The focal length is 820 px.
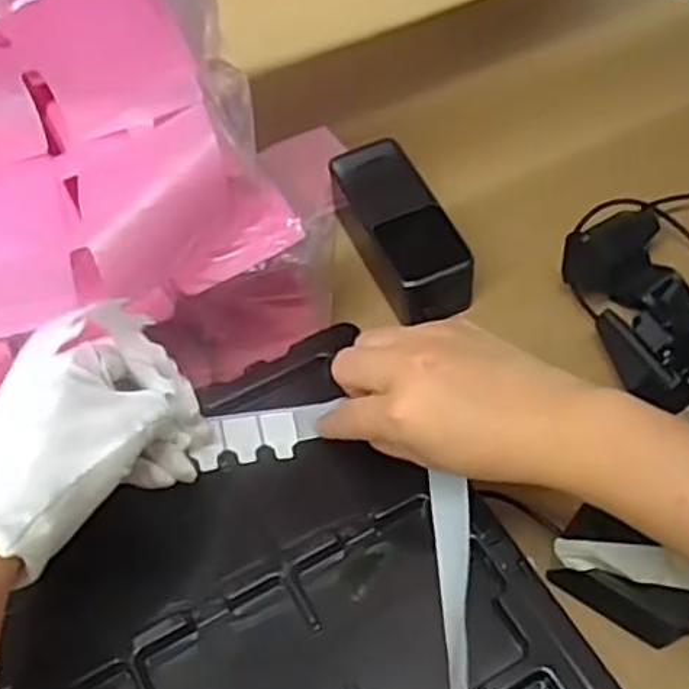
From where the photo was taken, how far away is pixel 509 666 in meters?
0.36

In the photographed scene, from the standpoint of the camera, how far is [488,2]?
2.465ft

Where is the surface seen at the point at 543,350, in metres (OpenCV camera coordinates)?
(0.133, 0.004, 0.541)

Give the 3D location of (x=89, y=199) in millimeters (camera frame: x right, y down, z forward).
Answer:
(-121, -68, 417)

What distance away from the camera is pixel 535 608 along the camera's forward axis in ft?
1.23

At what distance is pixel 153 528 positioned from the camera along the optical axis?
0.46 m

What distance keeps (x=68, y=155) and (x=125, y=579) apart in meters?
0.22

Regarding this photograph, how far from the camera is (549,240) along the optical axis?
0.59 meters

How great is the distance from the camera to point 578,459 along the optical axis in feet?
1.16

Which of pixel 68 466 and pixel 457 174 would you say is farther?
pixel 457 174

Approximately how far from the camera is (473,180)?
638 millimetres

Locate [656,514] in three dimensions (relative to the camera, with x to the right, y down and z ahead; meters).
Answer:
(0.136, 0.074, 0.341)

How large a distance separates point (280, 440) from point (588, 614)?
199mm

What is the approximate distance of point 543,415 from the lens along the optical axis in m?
0.36

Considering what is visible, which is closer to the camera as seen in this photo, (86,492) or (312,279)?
(86,492)

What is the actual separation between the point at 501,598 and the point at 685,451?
114 mm

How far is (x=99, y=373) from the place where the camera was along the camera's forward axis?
0.39 metres

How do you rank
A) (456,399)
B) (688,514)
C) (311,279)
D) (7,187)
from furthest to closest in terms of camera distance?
1. (311,279)
2. (7,187)
3. (456,399)
4. (688,514)

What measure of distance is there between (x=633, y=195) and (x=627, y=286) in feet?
0.26

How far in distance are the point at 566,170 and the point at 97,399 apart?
0.39 metres

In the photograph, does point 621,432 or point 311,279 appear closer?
point 621,432

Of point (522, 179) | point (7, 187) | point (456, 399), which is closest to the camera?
point (456, 399)

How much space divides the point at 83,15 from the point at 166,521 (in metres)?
0.26
